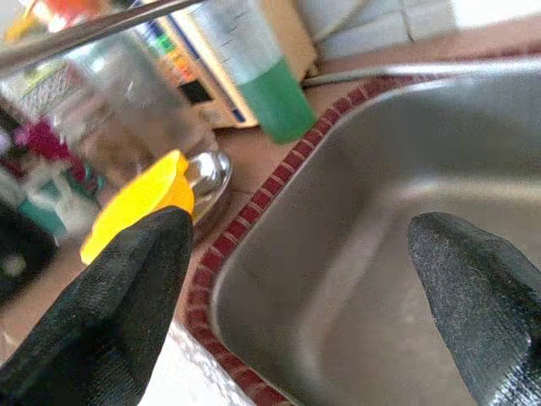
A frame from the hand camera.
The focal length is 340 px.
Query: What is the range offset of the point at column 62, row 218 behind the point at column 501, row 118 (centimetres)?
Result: 17.0
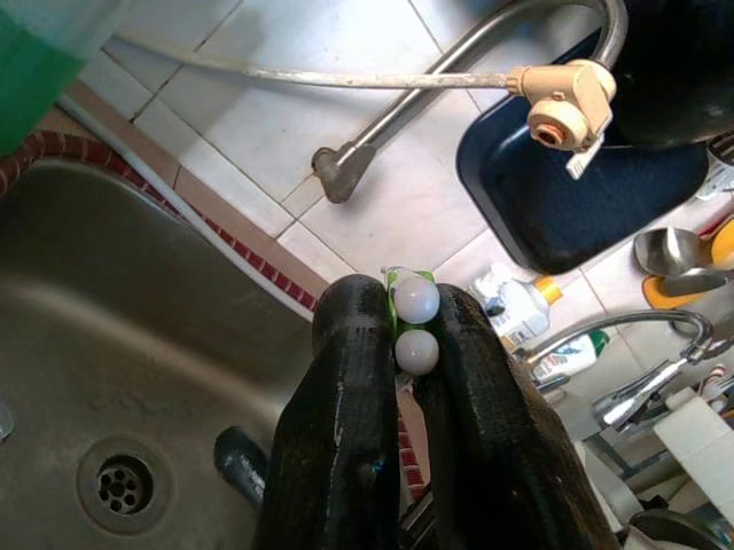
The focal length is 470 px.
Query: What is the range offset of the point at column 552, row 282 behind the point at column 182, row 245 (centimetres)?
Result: 21.6
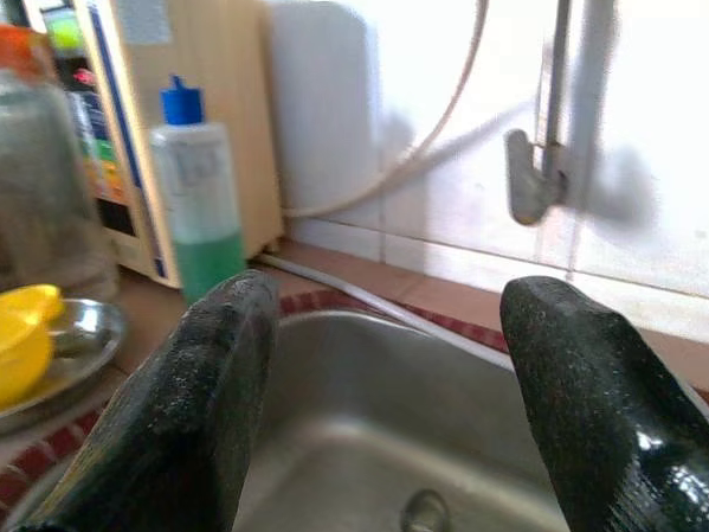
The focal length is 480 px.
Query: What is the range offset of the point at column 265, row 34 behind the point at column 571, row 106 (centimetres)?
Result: 14.5
